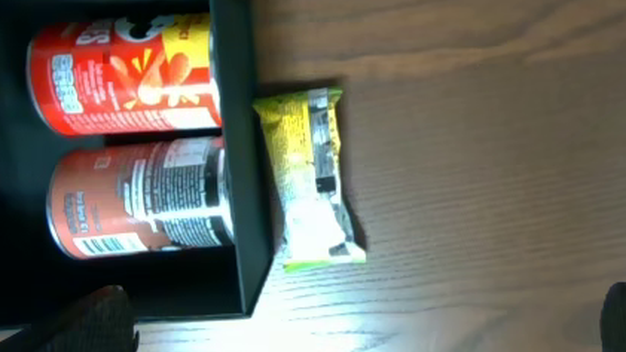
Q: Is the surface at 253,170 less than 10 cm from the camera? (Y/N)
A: N
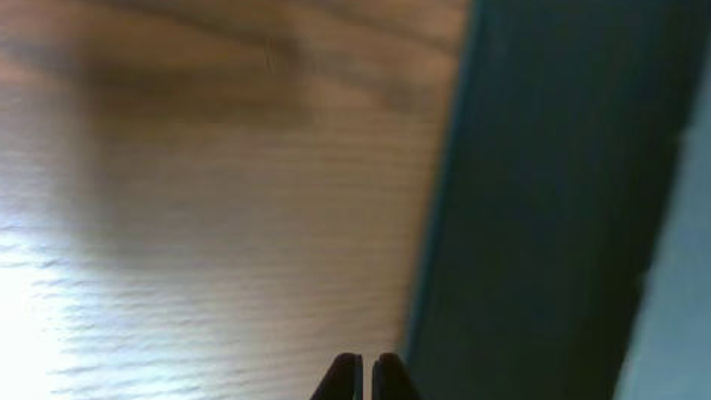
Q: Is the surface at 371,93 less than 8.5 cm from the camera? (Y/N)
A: N
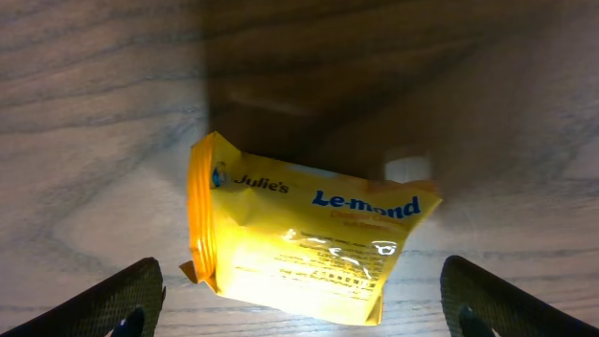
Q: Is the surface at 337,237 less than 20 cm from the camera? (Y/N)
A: Y
